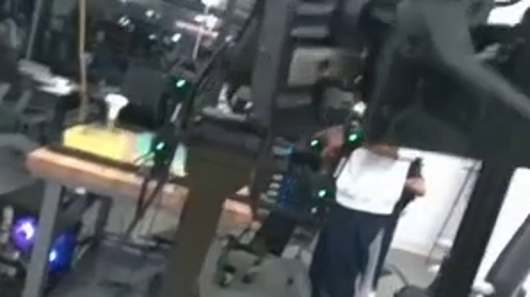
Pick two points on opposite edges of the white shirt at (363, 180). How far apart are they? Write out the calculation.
True span ≈ 25.5 cm
Opposite edges: (340, 174), (403, 191)
Span in pixels = sqrt((403 - 340)^2 + (191 - 174)^2) = 65 px
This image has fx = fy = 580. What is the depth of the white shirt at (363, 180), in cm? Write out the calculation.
Depth = focal length * true span / span in pixels = 580 * 25.5 / 65 = 227.5 cm
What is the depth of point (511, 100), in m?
0.20
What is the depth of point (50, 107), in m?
4.21
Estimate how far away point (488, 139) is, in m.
0.21
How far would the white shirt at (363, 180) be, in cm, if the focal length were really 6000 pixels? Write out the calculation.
Depth = focal length * true span / span in pixels = 6000 * 25.5 / 65 = 2353.8 cm
